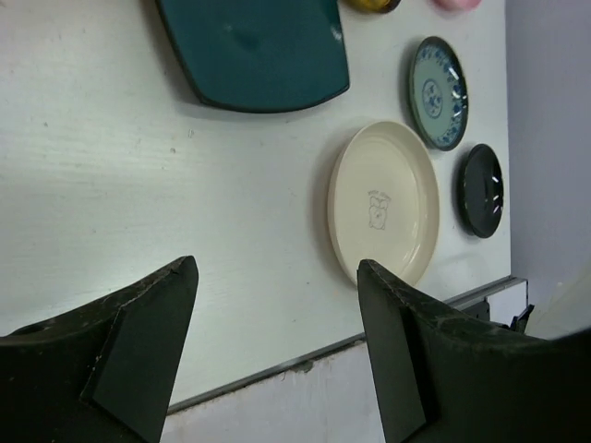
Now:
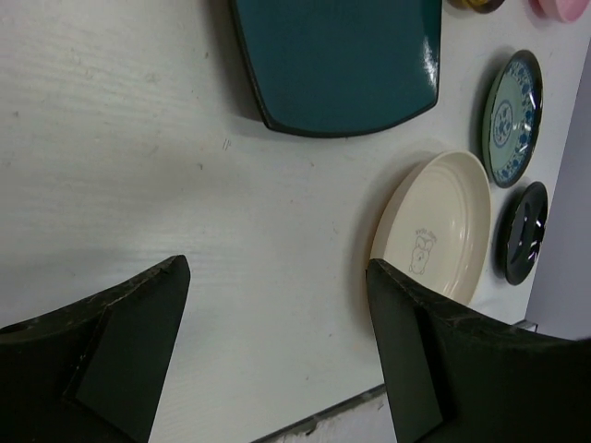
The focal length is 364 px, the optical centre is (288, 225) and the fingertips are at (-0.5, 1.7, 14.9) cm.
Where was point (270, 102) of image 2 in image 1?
[201, 83]
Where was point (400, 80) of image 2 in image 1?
[315, 69]
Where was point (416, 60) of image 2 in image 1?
[326, 50]
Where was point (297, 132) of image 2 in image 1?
[231, 108]
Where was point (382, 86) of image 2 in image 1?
[301, 74]
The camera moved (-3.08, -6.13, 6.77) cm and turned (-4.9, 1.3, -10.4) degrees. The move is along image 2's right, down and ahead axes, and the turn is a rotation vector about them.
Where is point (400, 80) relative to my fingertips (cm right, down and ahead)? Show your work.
Match in image 1: (315, 69)
Lens distortion: small
Without the rotation = (315, 69) rotated by (4.9, -1.3, 10.4) degrees = (339, 38)
Disparity in x = 339 − 400 = -61 px
Pixels from centre = 339 − 288 = 51 px
Depth = (focal length × move right − pixels from centre × move ahead) / disparity = (364 × (-3.08) − 51 × 6.77) / (-61) = (-1121.12 − 345.27) / (-61) = -1466.39 / (-61) = 24.0 cm
Right of the camera = (x − centre x) × depth / focal length = (400 − 288) × 24.0 / 364 = 7.4 cm
Down from the camera = (y − centre y) × depth / focal length = (80 − 225) × 24.0 / 364 = -9.6 cm
Offset = (right, down, depth) − fingertips = (7.4, -9.6, 24.0) − (-0.5, 1.7, 14.9) = (7.9, -11.3, 9.1) cm
If I closed now, would that point be between the fingertips? no
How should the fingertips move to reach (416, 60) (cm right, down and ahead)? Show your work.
Match in image 1: (326, 50)
Lens distortion: small
Without the rotation = (326, 50) rotated by (4.9, -1.3, 10.4) degrees = (354, 20)
Disparity in x = 354 − 416 = -62 px
Pixels from centre = 354 − 288 = 66 px
Depth = (focal length × move right − pixels from centre × move ahead) / disparity = (364 × (-3.08) − 66 × 6.77) / (-62) = (-1121.12 − 446.82) / (-62) = -1567.94 / (-62) = 25.3 cm
Right of the camera ≈ 9.0 cm
Down from the camera ≈ -11.6 cm
Offset = (right, down, depth) − fingertips = (9.0, -11.6, 25.3) − (-0.5, 1.7, 14.9) = (9.5, -13.3, 10.4) cm
If I closed now, would that point be between the fingertips? no
